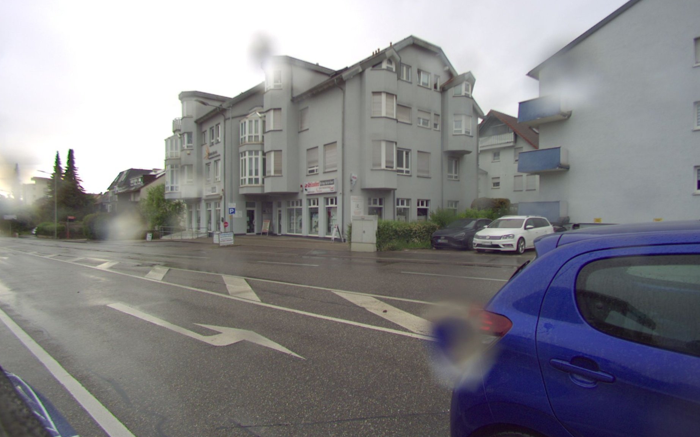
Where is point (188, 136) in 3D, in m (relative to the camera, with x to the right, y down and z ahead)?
(-14.28, -7.05, 32.98)

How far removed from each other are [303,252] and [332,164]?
7513 mm

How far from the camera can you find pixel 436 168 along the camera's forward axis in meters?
27.2

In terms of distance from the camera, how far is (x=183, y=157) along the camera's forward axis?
107 feet

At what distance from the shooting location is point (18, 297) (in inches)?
303

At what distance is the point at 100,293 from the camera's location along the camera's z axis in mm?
7930

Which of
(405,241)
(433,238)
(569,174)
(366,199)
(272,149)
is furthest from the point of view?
(272,149)

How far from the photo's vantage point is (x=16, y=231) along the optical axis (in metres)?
72.7

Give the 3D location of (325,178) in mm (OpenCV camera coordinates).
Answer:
(-1548, -2426, 23577)

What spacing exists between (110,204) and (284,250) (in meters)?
65.1

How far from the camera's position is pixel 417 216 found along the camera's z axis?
84.8ft

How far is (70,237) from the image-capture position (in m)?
46.4

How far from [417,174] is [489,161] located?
18.3 meters

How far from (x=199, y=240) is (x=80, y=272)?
1919cm

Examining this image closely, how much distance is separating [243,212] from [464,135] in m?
17.3

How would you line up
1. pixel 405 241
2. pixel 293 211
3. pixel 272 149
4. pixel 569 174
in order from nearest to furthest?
pixel 405 241 → pixel 569 174 → pixel 272 149 → pixel 293 211

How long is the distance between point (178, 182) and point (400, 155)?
20323mm

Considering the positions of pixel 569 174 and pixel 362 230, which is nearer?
pixel 362 230

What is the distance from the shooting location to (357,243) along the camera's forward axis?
16583mm

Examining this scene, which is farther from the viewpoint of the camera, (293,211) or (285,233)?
(293,211)

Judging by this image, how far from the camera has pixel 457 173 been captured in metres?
29.0

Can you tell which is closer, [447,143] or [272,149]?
[272,149]

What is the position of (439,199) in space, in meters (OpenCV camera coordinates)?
(6.47, -1.34, 27.37)
